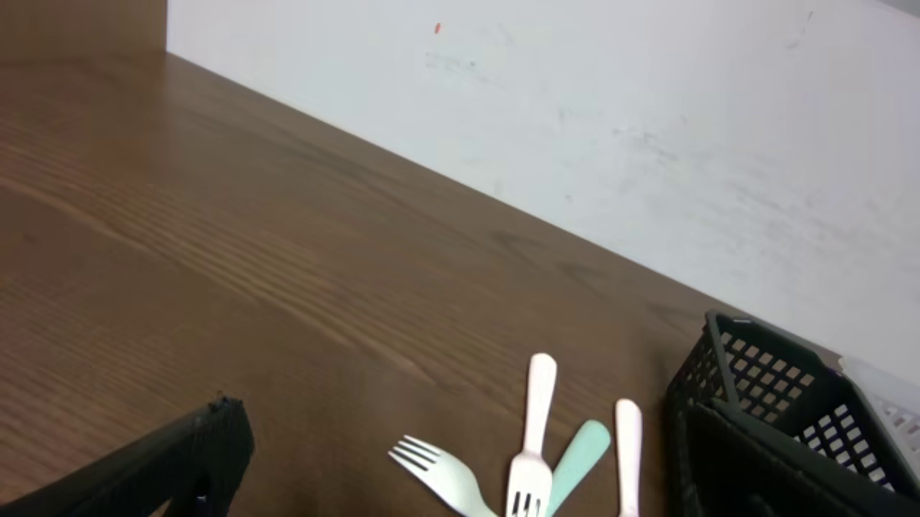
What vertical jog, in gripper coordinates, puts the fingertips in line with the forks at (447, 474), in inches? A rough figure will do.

Down by 7 inches.

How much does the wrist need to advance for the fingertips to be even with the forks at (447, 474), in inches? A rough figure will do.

Around 5 inches.

